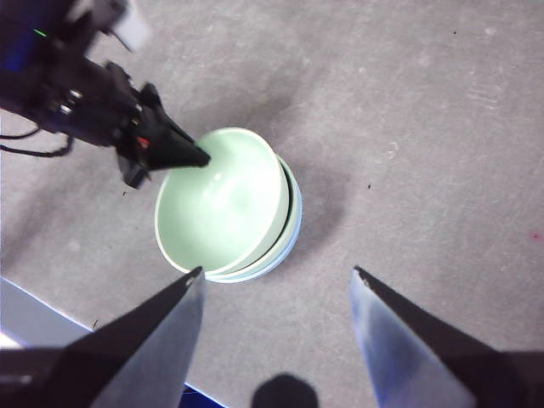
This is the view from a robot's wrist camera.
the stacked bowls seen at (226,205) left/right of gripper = left
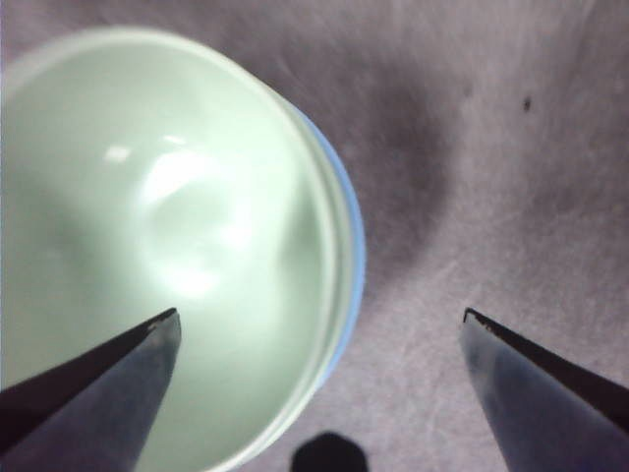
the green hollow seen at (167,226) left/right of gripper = left
